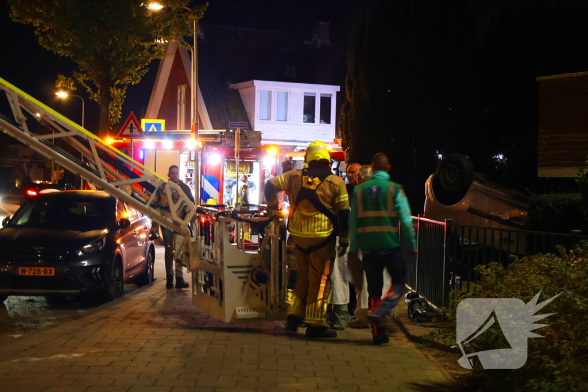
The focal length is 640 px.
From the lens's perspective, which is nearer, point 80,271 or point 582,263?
point 582,263

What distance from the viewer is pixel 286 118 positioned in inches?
1336

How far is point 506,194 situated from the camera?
1235cm

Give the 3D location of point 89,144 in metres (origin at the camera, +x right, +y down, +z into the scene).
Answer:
(-2.49, -0.63, 7.79)

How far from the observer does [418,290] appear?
9.13 meters

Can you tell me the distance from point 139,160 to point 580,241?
16893 millimetres

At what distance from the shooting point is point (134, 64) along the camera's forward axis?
66.7 ft

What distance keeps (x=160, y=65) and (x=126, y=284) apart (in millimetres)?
28399

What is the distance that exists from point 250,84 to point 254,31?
6291 mm

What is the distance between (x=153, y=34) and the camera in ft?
65.9

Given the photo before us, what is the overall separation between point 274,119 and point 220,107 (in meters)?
2.94

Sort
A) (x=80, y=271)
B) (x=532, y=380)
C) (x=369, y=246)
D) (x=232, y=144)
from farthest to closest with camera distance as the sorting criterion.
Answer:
1. (x=232, y=144)
2. (x=80, y=271)
3. (x=369, y=246)
4. (x=532, y=380)

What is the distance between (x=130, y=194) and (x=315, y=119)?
85.0 ft

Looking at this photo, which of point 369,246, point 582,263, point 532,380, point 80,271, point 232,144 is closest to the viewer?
point 532,380

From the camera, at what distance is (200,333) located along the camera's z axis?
23.3ft

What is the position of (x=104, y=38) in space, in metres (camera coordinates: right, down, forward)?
(-5.62, -4.66, 18.94)

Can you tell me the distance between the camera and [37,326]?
753cm

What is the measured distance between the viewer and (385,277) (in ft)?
28.9

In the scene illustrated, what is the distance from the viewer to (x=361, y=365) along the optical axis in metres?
5.96

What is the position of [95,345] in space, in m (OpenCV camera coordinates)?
(-2.00, 1.51, 6.45)

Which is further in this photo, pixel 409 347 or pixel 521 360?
pixel 409 347

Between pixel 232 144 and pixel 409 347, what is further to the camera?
pixel 232 144

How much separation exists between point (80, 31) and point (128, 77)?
298 cm
